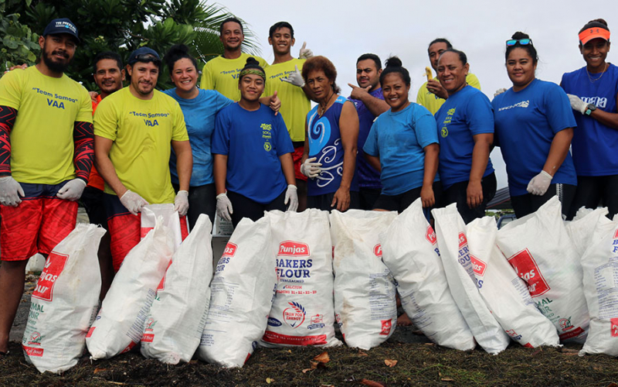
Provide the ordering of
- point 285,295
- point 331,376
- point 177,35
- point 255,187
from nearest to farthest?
point 331,376
point 285,295
point 255,187
point 177,35

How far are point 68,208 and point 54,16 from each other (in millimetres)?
6161

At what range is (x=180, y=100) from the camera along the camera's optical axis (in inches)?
156

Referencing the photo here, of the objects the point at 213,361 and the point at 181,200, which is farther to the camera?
the point at 181,200

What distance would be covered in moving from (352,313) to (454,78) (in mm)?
1909

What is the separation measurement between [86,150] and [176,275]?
117 centimetres

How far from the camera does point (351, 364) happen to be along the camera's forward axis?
8.74 feet

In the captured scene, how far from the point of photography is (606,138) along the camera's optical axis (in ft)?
12.3

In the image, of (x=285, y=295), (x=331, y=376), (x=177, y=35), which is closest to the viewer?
(x=331, y=376)

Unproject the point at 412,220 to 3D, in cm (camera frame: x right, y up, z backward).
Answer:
(60, -16, -304)

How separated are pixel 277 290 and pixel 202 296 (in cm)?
46

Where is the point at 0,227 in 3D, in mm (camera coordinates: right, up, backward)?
(-1917, -213, -3229)

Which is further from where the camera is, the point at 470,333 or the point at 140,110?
the point at 140,110

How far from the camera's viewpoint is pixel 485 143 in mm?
3582

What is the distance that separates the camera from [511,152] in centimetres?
366

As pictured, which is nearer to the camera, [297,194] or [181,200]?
[181,200]

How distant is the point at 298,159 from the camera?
4445mm

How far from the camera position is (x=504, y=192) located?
48.2ft

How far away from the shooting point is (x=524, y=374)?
247 cm

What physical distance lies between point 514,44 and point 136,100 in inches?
106

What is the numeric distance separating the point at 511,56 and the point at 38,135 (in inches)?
125

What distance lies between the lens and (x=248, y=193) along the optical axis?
12.5 feet

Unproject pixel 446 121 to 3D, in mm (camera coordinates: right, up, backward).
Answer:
(997, 519, -3779)
